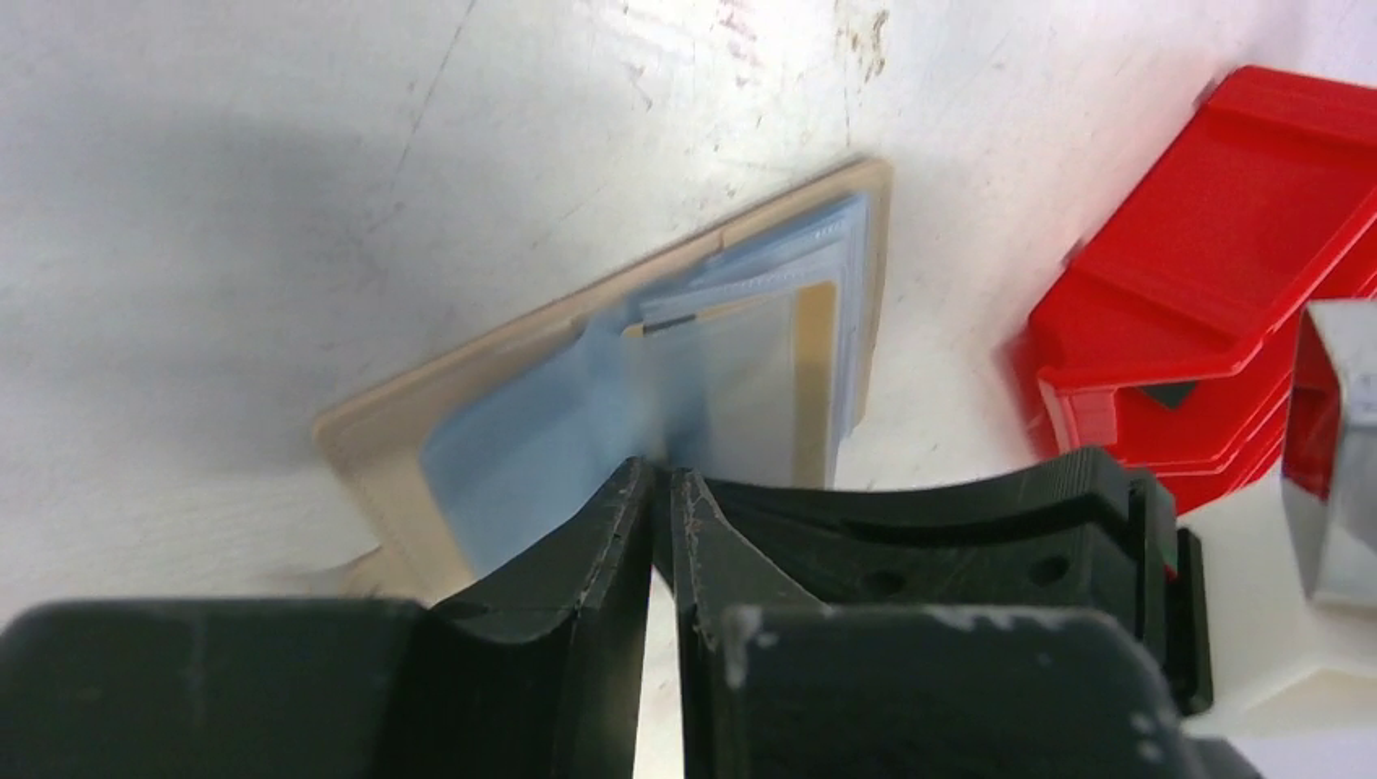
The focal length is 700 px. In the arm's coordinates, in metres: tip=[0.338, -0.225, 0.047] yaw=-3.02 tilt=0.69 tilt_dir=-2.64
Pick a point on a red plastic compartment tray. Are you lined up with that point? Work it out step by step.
Red plastic compartment tray: pixel (1236, 239)
Spot straight below the gripper: (572, 392)
Error right in the image ≈ 0.274 m
Error up in the image ≈ -0.013 m (measured parallel to the ground, though from here the point appears above the landing spot)
Image right, in the arm's axes = (cos(yaw), sin(yaw)) = (cos(-3.02), sin(-3.02)) = (-0.993, -0.121)
Image up, in the arm's axes = (-sin(yaw), cos(yaw)) = (0.121, -0.993)
Move = error right * image right + error up * image up = 0.274 * (-0.993, -0.121) + (-0.013) * (0.121, -0.993) = (-0.274, -0.020) m
Goal = tip + move = (0.338, -0.225) + (-0.274, -0.020) = (0.064, -0.245) m
Distance to move = sqrt((-0.274)^2 + (-0.020)^2) = 0.275 m
Lined up (within 0.02 m)? 0.275 >= 0.02, so no
